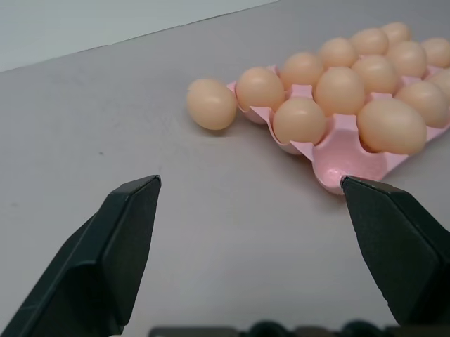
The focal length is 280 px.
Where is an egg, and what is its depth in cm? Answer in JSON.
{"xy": [391, 126], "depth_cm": 18.6}
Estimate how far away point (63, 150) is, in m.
0.211
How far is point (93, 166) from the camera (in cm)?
20.4
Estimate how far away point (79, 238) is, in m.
0.063
